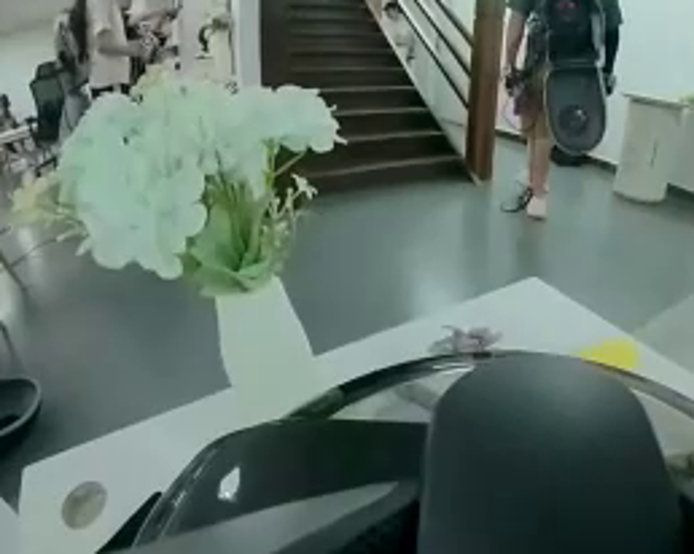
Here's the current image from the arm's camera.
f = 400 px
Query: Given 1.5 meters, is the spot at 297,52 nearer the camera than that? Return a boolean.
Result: false
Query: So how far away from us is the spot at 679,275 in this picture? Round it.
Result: about 1.4 meters
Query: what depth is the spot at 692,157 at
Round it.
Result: about 2.1 meters
